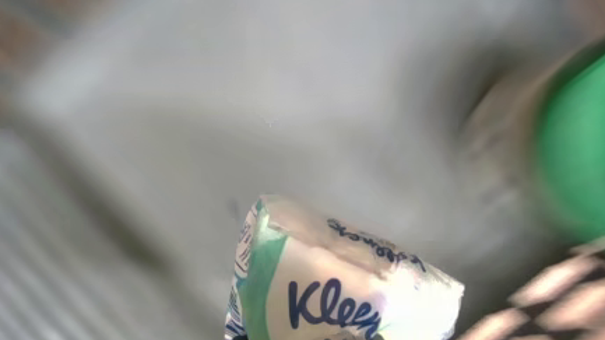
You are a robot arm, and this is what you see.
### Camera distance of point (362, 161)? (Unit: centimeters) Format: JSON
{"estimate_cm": 23.7}

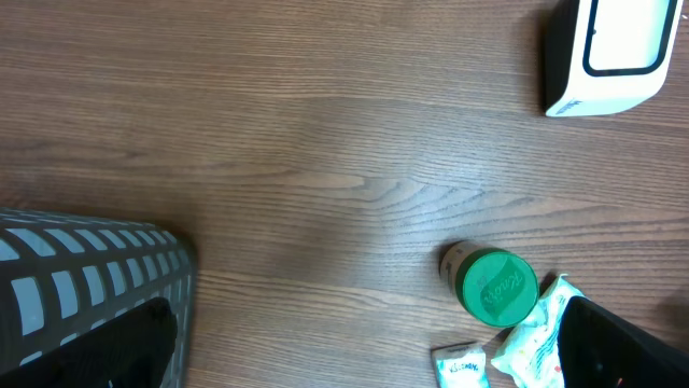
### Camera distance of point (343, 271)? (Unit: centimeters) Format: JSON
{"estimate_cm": 38.6}

